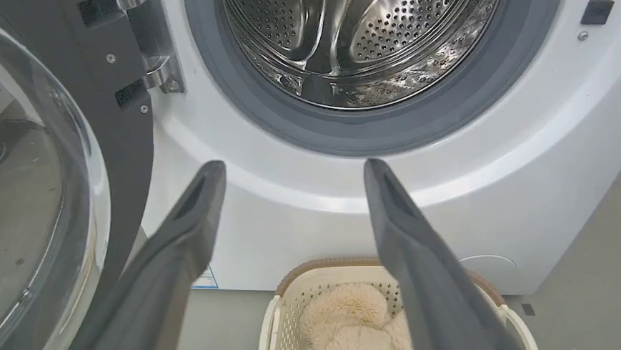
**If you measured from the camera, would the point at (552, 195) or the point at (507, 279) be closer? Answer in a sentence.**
Checking the point at (552, 195) against the point at (507, 279), the one with less depth is the point at (552, 195).

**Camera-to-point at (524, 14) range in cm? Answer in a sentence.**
From the lens, the point at (524, 14) is about 30.8 cm away.

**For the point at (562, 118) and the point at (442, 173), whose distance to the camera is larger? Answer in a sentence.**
When the point at (562, 118) and the point at (442, 173) are compared by camera distance, the farther is the point at (442, 173).

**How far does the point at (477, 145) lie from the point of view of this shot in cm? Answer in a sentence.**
Along the camera's viewing axis, the point at (477, 145) is 40.4 cm out.

